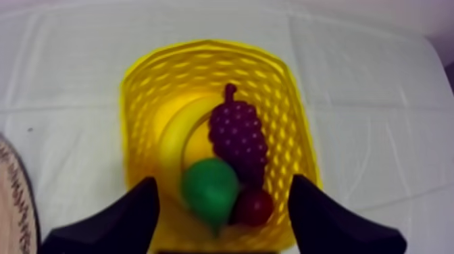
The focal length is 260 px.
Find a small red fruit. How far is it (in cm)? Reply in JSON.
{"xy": [255, 207], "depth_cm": 25.3}
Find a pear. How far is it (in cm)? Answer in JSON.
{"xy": [209, 190], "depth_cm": 25.4}
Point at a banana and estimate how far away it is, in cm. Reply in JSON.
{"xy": [173, 135], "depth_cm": 30.1}
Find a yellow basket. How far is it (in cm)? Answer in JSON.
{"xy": [202, 60], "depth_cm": 27.8}
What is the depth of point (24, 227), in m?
0.23
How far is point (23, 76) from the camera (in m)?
0.30
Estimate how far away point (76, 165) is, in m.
0.29
